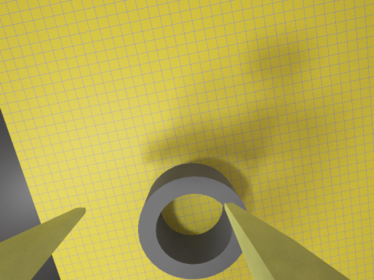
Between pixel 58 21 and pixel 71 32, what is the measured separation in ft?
0.06

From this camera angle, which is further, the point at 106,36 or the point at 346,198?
the point at 346,198

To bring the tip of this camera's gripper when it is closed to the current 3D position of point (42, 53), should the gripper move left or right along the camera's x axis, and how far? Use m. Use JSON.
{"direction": "left", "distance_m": 0.132}

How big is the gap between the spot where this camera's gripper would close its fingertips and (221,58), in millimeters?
169

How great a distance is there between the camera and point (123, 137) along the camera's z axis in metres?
0.23

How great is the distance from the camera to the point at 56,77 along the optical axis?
0.22 m

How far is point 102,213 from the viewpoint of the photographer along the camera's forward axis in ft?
0.81

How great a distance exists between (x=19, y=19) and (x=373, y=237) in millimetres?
486

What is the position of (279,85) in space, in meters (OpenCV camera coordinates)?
(0.104, -0.061, 0.228)

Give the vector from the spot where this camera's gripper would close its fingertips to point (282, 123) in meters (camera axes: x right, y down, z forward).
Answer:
(0.133, -0.068, 0.087)

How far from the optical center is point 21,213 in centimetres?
24.5

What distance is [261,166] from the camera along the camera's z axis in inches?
9.52

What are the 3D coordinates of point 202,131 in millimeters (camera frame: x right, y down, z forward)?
(18, -10, 233)

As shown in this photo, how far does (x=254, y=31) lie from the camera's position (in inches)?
8.59

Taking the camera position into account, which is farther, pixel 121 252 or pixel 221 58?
pixel 121 252

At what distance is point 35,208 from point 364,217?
0.41 m

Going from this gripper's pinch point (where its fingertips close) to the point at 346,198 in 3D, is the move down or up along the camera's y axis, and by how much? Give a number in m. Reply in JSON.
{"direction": "down", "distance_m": 0.023}

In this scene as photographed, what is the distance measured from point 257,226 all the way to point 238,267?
0.20 meters

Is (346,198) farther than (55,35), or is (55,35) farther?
(346,198)

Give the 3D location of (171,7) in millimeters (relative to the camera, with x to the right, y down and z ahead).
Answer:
(-16, -140, 212)

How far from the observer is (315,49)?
0.730 ft

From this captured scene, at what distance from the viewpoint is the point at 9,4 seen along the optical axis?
0.21 metres

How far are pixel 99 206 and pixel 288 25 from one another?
0.978ft

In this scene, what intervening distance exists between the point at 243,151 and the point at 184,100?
0.298 ft

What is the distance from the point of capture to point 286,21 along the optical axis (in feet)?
0.71
